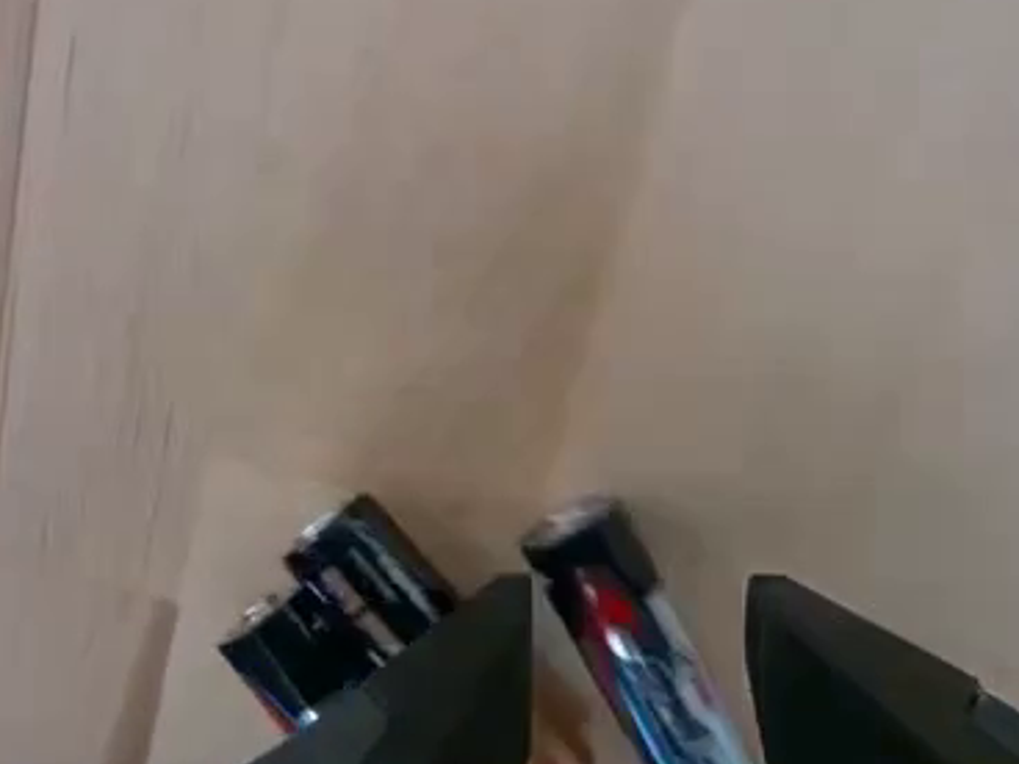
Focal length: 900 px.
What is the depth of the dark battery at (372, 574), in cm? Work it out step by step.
Actual span ≈ 1.3 cm
Opposite edges: (335, 607), (411, 542)
Span in the image = √((411 − 335)² + (607 − 542)²) = 100 px
Depth = focal length × actual span / span in the image = 900 × 1.3 / 100 = 11.7 cm
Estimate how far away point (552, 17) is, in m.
0.11
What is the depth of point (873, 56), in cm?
11.3
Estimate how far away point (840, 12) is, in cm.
11.2
